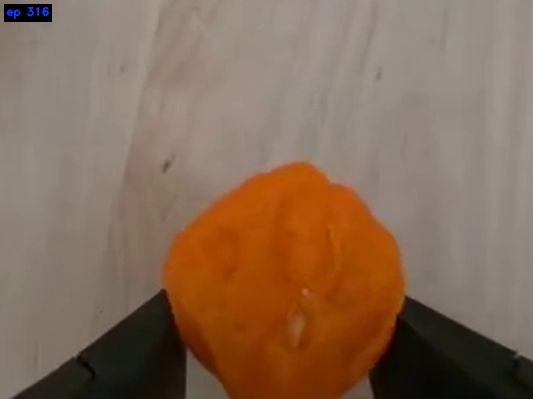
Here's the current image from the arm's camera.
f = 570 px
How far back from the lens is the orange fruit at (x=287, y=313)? 84 mm
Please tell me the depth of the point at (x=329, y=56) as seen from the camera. 130 mm
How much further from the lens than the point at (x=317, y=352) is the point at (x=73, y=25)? 43 mm
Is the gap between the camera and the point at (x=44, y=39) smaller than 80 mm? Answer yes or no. no
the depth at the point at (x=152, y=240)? 121 mm
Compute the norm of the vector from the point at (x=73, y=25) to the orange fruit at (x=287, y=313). 86 mm
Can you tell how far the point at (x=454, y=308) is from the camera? 123 mm
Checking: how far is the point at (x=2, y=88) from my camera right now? 124 mm
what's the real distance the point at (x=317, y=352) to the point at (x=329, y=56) 72 mm
